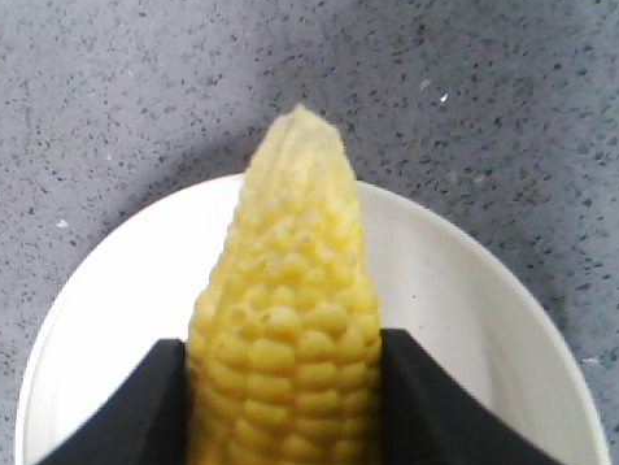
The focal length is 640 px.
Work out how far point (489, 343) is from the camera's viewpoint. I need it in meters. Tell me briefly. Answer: It's roughly 0.19 m from the lens.
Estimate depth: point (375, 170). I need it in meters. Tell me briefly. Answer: Approximately 0.21 m.
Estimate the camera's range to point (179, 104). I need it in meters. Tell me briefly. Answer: Close to 0.23 m.
